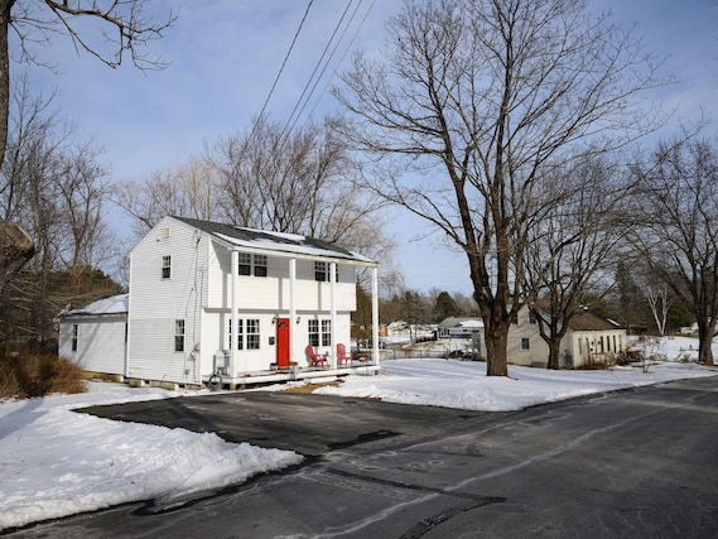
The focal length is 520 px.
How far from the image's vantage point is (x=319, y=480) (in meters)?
6.39

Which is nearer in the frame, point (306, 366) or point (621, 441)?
point (621, 441)

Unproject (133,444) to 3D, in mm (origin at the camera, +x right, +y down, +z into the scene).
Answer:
(-3631, 2817, 8314)

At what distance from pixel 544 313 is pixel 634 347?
13.0 meters

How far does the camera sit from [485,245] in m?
19.0

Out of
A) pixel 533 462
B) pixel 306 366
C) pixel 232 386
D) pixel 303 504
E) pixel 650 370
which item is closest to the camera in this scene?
pixel 303 504

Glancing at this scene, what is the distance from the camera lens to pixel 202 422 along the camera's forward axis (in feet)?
35.5

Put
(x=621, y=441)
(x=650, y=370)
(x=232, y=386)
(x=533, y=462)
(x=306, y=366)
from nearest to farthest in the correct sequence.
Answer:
(x=533, y=462), (x=621, y=441), (x=232, y=386), (x=306, y=366), (x=650, y=370)

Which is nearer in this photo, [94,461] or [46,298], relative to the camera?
[94,461]

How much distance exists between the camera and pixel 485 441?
8866mm

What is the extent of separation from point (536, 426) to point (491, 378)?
8186mm

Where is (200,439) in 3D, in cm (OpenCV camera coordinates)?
(-245, 262, 799)

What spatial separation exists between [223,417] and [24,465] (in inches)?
185

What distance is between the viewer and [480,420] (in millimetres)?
11232

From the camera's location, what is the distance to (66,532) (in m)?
4.76

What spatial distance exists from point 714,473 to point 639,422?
4596mm

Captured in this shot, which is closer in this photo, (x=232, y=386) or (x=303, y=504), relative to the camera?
(x=303, y=504)

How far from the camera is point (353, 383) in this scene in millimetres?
18644

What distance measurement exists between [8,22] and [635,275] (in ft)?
137

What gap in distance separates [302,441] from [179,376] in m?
11.7

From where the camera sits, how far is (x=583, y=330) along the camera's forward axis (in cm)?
4105

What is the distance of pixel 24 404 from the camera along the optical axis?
1376 centimetres

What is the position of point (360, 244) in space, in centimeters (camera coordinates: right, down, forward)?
(7, -183, 3793)
